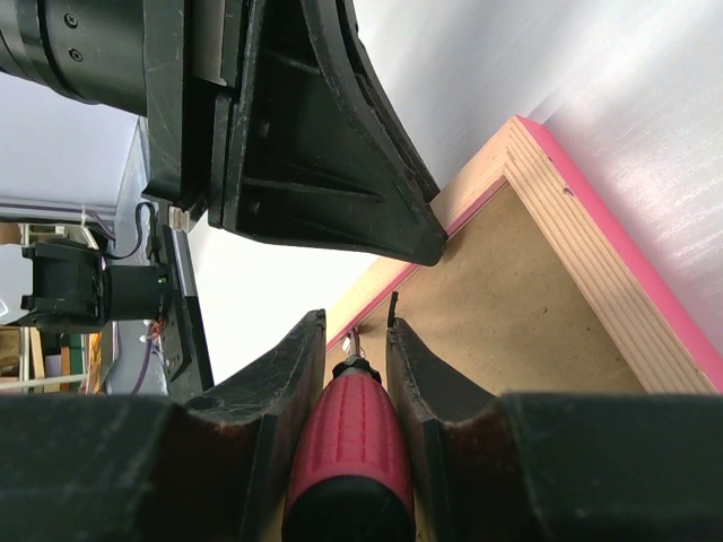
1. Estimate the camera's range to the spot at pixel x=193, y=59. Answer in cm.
11.8 centimetres
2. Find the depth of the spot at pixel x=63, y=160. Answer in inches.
26.8 inches
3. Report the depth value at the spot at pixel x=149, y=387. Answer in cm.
57.7 centimetres
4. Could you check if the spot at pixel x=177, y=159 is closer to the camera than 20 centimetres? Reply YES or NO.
YES
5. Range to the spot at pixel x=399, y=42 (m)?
0.219 metres
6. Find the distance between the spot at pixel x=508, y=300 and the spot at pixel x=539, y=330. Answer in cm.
1.5 centimetres
